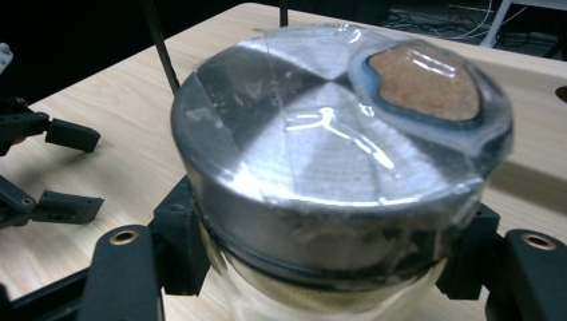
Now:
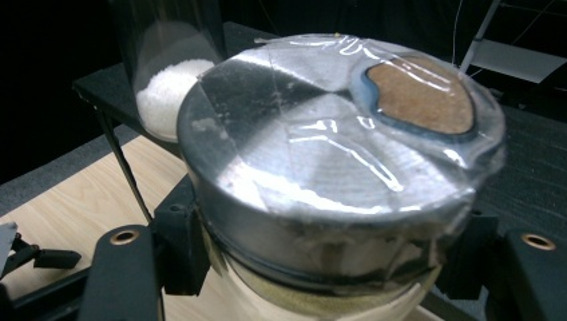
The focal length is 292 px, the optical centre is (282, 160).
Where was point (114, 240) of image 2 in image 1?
on the gripper
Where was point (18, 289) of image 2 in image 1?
[31, 173]
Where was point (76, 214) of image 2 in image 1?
[94, 108]
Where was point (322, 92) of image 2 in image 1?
moved
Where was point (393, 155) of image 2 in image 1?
moved
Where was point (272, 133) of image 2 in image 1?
moved
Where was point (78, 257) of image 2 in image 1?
[96, 135]
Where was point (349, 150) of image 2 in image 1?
moved
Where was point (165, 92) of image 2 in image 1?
out of view
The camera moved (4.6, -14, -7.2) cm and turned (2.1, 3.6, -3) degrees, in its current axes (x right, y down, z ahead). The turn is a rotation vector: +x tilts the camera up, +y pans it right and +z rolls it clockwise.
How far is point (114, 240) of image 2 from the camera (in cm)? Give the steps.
In image 1: it moves with the camera, so can't triangulate
Depth by eye ≈ 6.6 cm
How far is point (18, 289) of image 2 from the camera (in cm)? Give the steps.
In image 1: (31, 173)
Lens distortion: small
Without the rotation = (31, 173) rotated by (-2.1, -3.6, 3) degrees = (-4, 170)
Disparity in y = 170 − 289 = -119 px
Pixels from centre = 170 − 160 = 10 px
Depth = (focal length × move down − pixels from centre × move ahead) / disparity = (292 × (-14) − 10 × (-7.2)) / (-119) = (-4088 − (-72)) / (-119) = -4016 / (-119) = 33.7 cm
